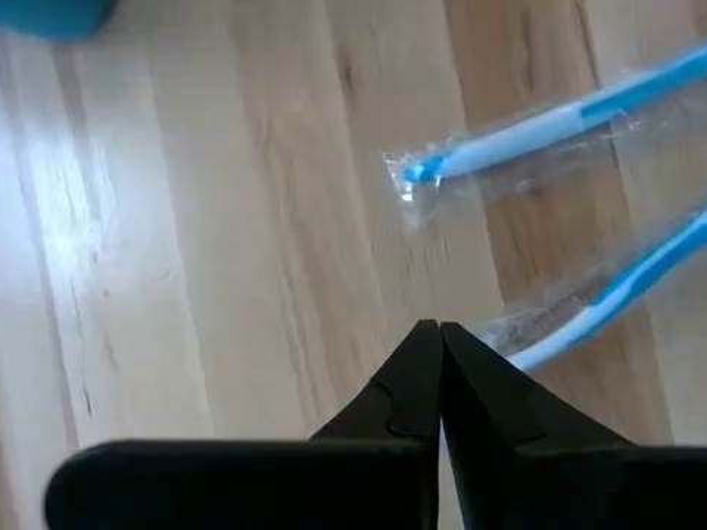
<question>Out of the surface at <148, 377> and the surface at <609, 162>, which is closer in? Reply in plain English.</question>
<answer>When the surface at <148, 377> and the surface at <609, 162> are compared by distance to the camera, the closer is the surface at <609, 162>.</answer>
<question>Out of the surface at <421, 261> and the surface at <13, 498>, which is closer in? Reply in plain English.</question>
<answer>When the surface at <421, 261> and the surface at <13, 498> are compared by distance to the camera, the closer is the surface at <421, 261>.</answer>
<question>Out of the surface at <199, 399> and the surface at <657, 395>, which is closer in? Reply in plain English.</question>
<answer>When the surface at <199, 399> and the surface at <657, 395> are compared by distance to the camera, the closer is the surface at <657, 395>.</answer>
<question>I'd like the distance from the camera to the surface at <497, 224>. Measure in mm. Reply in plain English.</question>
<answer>Looking through the camera, the surface at <497, 224> is about 158 mm away.</answer>
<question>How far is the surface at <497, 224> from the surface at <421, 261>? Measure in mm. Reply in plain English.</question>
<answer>As the crow flies, the surface at <497, 224> to the surface at <421, 261> is 29 mm.</answer>
